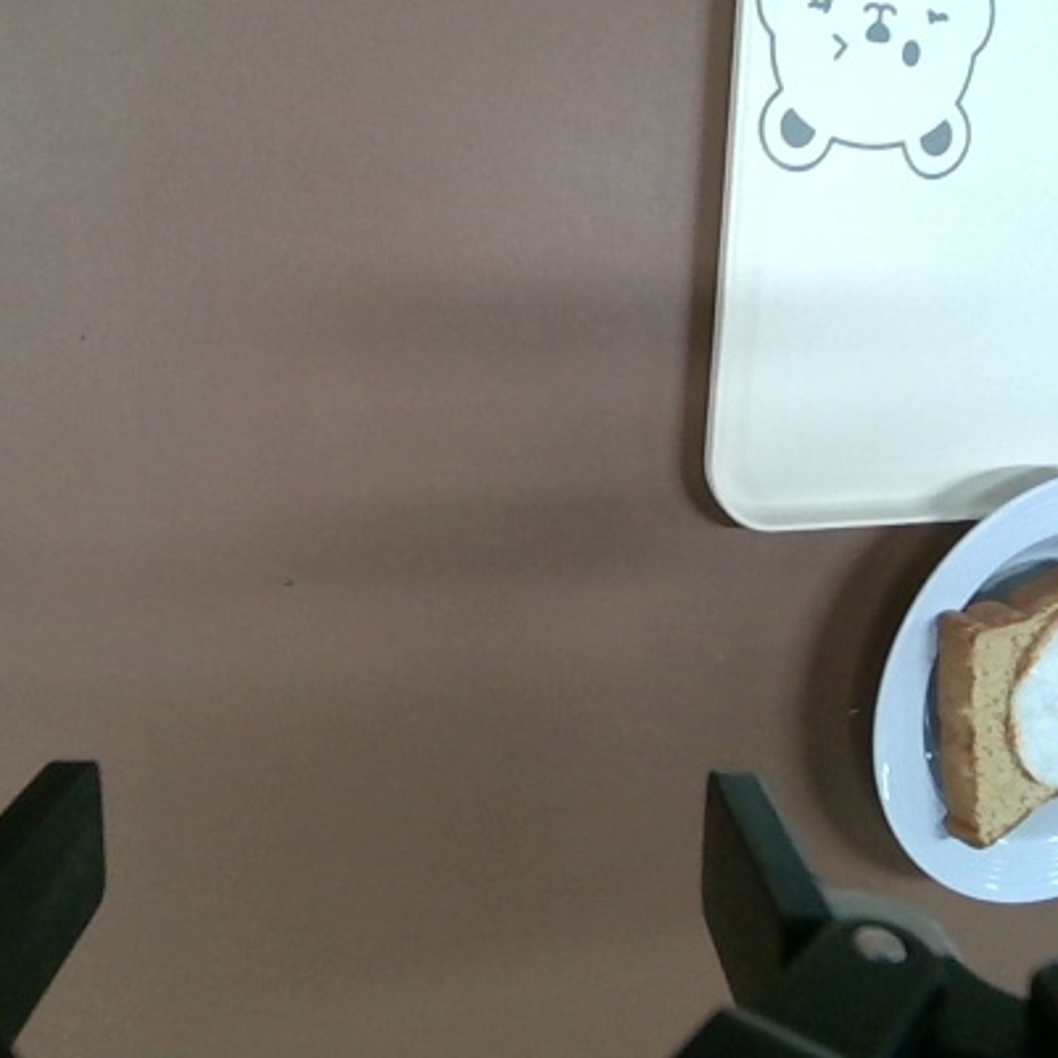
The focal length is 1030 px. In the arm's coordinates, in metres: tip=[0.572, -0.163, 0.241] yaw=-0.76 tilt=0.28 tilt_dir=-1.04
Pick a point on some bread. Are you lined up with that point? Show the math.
Bread: pixel (993, 642)
Going straight down, the gripper lands at: (277, 497)
Offset right in the image ≈ 0.305 m
Offset up in the image ≈ -0.078 m
Image right, in the arm's axes = (cos(yaw), sin(yaw)) = (cos(-0.76), sin(-0.76)) = (0.725, -0.689)
Image up, in the arm's axes = (-sin(yaw), cos(yaw)) = (0.689, 0.725)
Move = offset right * image right + offset up * image up = 0.305 * (0.725, -0.689) + (-0.078) * (0.689, 0.725) = (0.167, -0.267) m
Goal = tip + move = (0.572, -0.163) + (0.167, -0.267) = (0.739, -0.430) m
Distance to move = sqrt(0.167^2 + (-0.267)^2) = 0.315 m
Lined up (within 0.02 m)? 0.315 >= 0.02, so no
